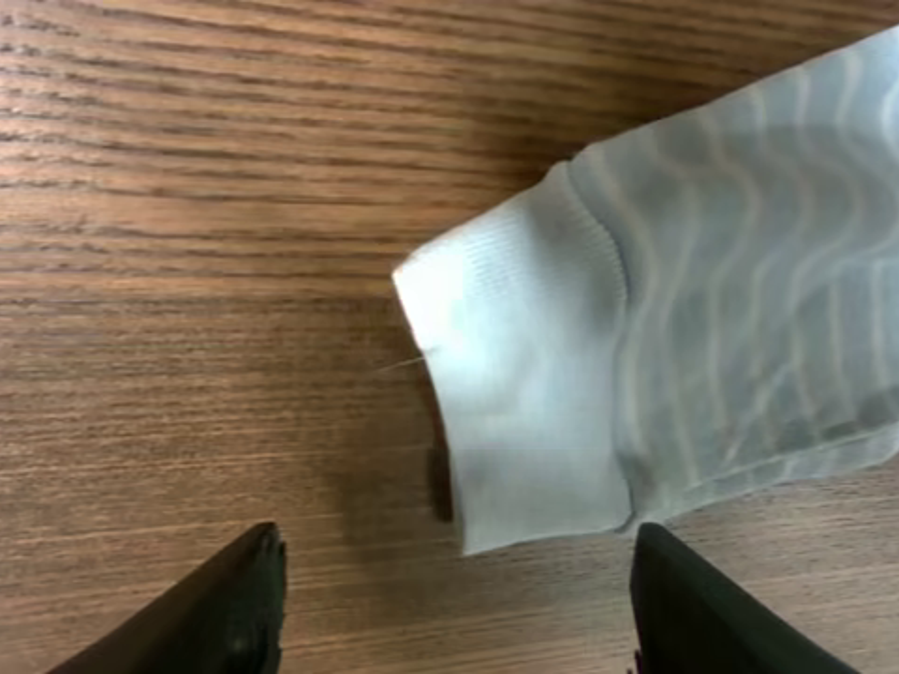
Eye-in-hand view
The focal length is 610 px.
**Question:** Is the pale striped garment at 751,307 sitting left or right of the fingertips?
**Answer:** right

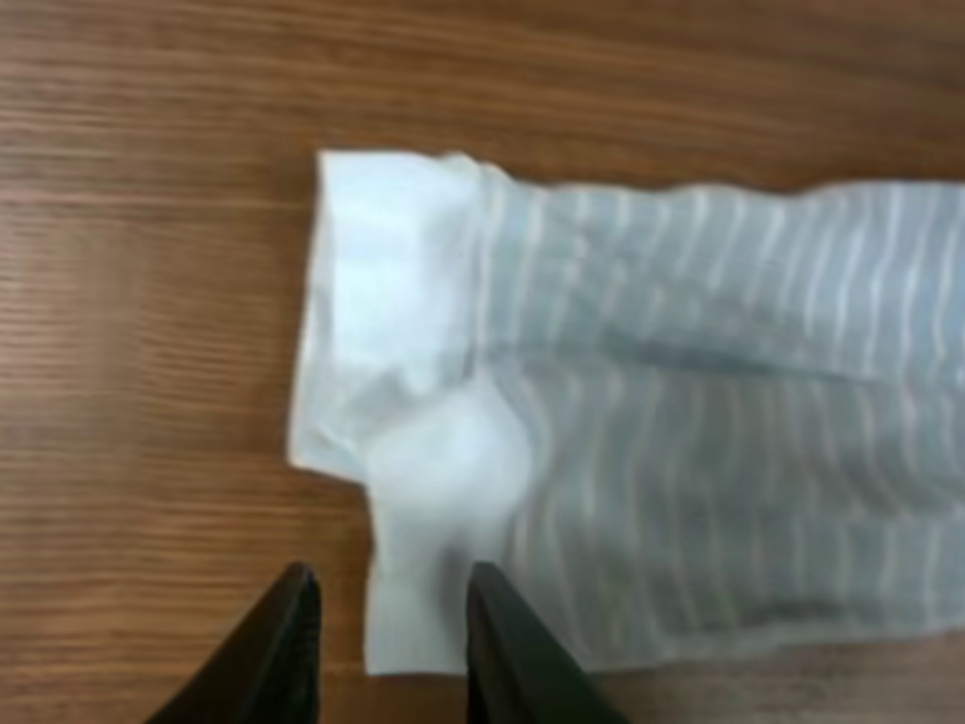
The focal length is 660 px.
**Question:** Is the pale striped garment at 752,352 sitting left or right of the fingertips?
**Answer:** right

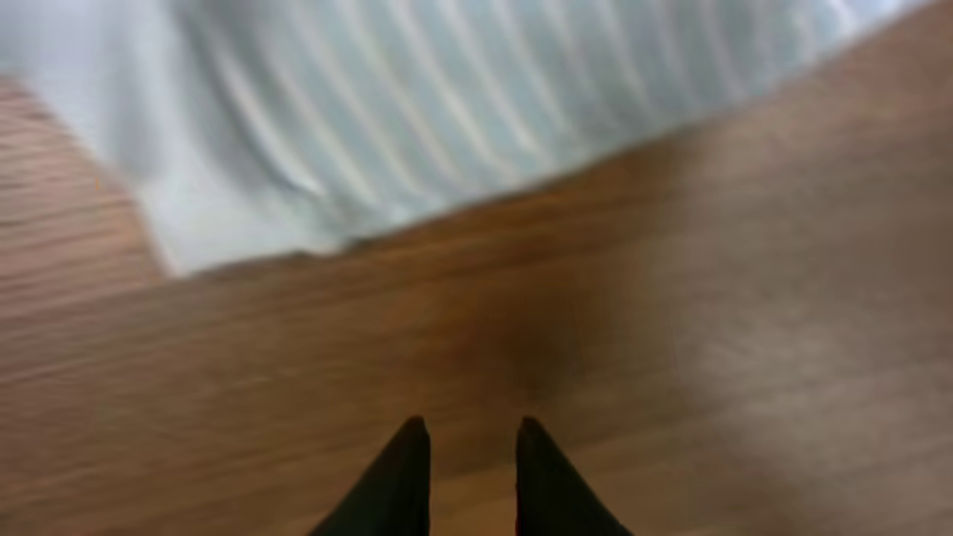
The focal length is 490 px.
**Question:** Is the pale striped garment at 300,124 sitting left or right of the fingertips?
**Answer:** left

